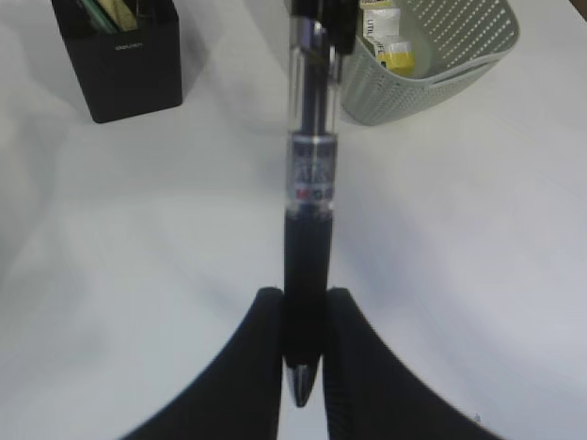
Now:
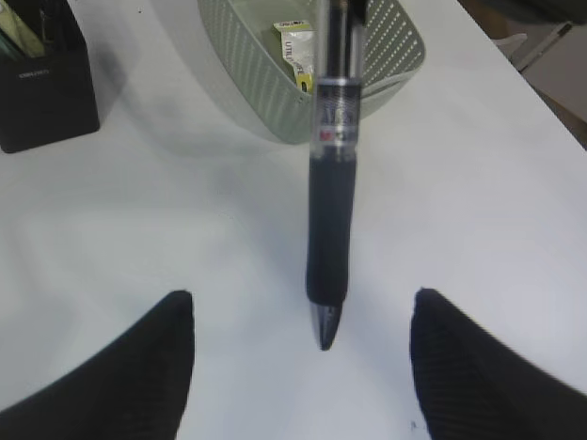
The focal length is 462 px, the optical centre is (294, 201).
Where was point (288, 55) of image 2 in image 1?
[369, 33]
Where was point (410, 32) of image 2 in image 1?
[503, 10]
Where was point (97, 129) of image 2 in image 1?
[180, 103]
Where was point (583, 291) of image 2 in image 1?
out of view
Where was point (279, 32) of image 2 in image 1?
[362, 9]
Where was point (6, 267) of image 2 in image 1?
[94, 230]
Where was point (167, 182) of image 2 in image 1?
[243, 159]
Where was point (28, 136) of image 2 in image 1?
[118, 108]
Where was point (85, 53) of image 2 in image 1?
[175, 27]
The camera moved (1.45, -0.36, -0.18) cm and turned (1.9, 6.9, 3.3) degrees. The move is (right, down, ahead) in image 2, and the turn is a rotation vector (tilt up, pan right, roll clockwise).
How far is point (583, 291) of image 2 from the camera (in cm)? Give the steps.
Match in image 1: out of view, so can't triangulate
Estimated depth ~ 47.1 cm
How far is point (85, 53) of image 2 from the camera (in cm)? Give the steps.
Match in image 1: (175, 27)
Lens distortion: small
Without the rotation = (175, 27) rotated by (-1.9, -6.9, -3.3) degrees = (105, 47)
Disparity in x = 105 - 85 = 20 px
Pixels from centre = 105 - 294 = -189 px
Depth = (focal length * move right - pixels from centre * move ahead) / disparity = (462 * 1.45 - (-189) * (-0.18)) / 20 = (669.9 - 34.02) / 20 = 635.88 / 20 = 31.8 cm
